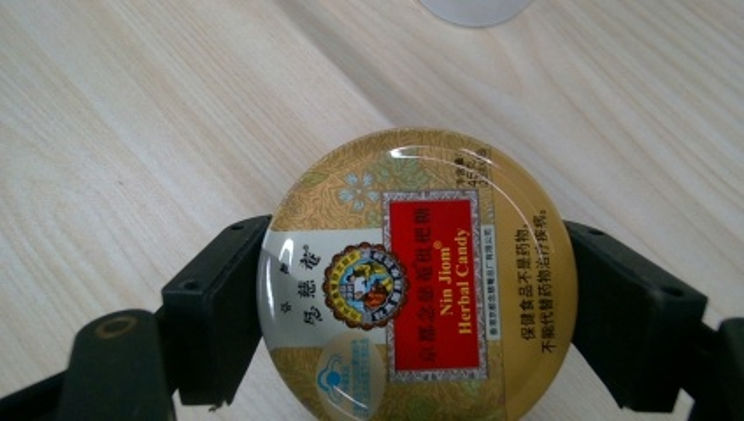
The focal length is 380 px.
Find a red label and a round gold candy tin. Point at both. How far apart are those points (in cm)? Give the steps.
Red label: pixel (436, 330), depth ≈ 7.1 cm
Round gold candy tin: pixel (416, 271), depth ≈ 7.2 cm
Offset in the image plane ≈ 1.2 cm
Depth offset = 7.2 − 7.1 = 0.1 cm
Distance = √(offset in the image plane² + depth offset²) = √(1.2² + 0.1²) = 1.2 cm
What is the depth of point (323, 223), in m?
0.073
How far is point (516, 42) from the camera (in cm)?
16.0
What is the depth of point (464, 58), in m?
0.159
